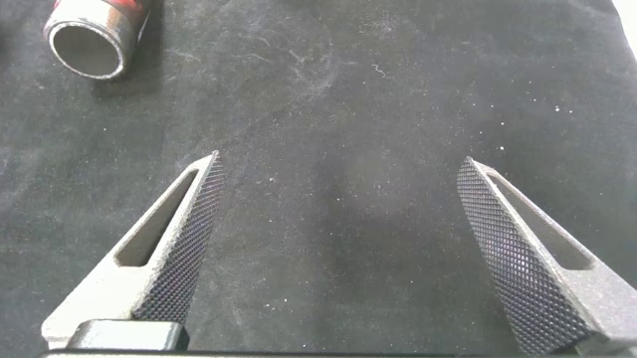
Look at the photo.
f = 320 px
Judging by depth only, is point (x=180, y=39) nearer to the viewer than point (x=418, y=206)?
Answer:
No.
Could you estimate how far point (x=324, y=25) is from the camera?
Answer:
The camera is 10.4 in from point (x=324, y=25).
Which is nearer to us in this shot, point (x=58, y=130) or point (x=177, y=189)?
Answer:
Point (x=177, y=189) is closer to the camera.
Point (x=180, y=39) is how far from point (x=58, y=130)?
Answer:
About 4.4 in apart.
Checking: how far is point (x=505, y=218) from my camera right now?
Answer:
I'd say 3.8 in.
